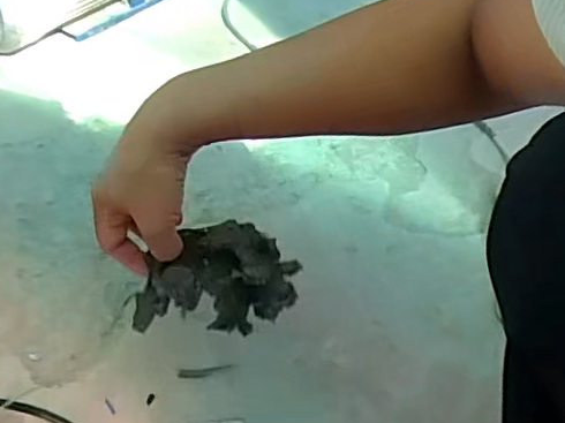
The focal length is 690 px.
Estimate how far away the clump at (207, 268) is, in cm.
49.6
